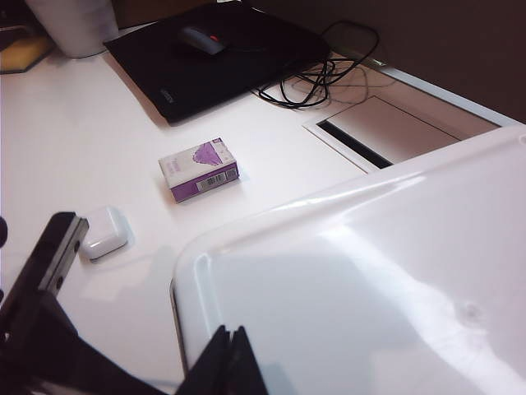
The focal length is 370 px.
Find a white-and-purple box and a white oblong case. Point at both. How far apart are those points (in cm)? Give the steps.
White-and-purple box: at (200, 169), depth ≈ 39.6 cm
White oblong case: at (106, 232), depth ≈ 36.0 cm
Difference in the image plane ≈ 10.5 cm
Depth difference = 39.6 − 36.0 = 3.6 cm
Total distance = √(difference in the image plane² + depth difference²) = √(10.5² + 3.6²) = 11.1 cm
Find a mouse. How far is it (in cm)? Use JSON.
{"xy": [201, 37], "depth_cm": 60.8}
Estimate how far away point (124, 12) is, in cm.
80.5
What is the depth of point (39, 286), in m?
0.17
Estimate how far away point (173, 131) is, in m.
0.51
